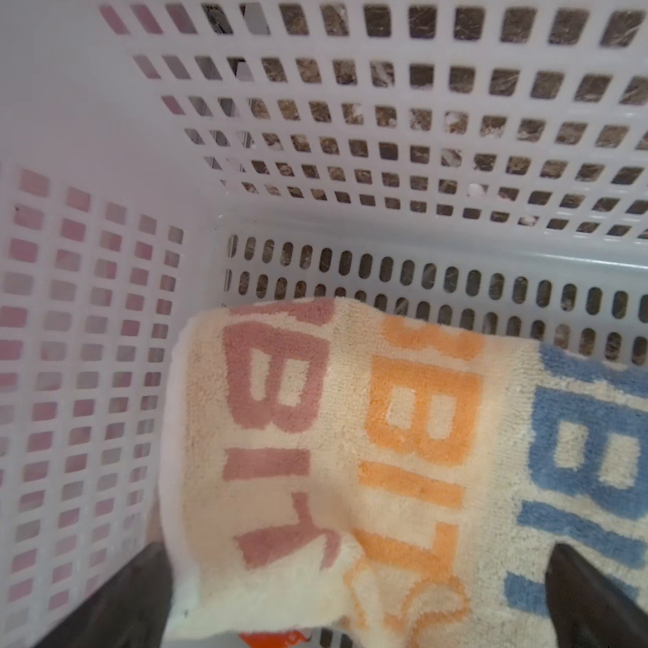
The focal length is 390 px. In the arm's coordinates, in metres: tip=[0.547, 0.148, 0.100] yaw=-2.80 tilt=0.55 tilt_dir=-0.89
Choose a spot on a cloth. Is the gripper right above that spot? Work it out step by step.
Cloth: at (387, 457)
Spot straight below the gripper: (381, 486)
Gap right in the image ≈ 0.002 m
Gap up in the image ≈ 0.011 m
Image right, in the arm's axes = (cos(yaw), sin(yaw)) = (cos(-2.80), sin(-2.80)) = (-0.942, -0.335)
Image up, in the arm's axes = (-sin(yaw), cos(yaw)) = (0.335, -0.942)
Move = gap right × image right + gap up × image up = 0.002 × (-0.942, -0.335) + 0.011 × (0.335, -0.942) = (0.002, -0.011) m
New position = tip + move = (0.547, 0.148) + (0.002, -0.011) = (0.549, 0.137) m
Distance to move = √(0.002² + (-0.011)²) = 0.011 m
Lined up (within 0.02 m)? 0.011 < 0.02, so yes
